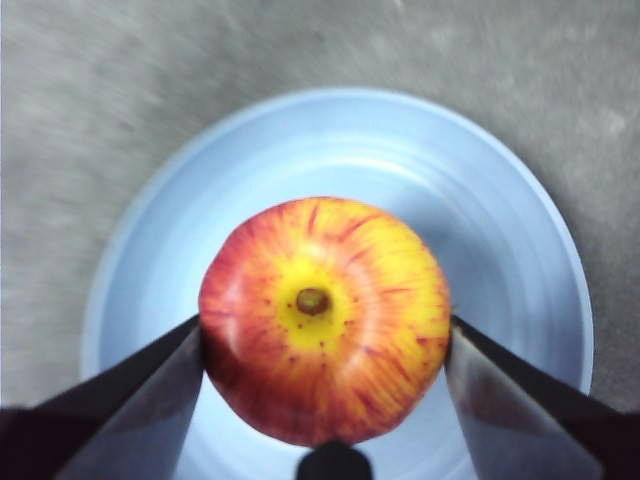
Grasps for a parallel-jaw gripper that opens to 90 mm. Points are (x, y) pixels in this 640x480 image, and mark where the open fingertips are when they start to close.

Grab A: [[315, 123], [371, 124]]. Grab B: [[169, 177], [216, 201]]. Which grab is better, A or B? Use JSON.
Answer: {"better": "B", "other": "too_narrow"}

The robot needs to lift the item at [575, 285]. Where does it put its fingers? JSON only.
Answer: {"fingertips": [[312, 88], [325, 164]]}

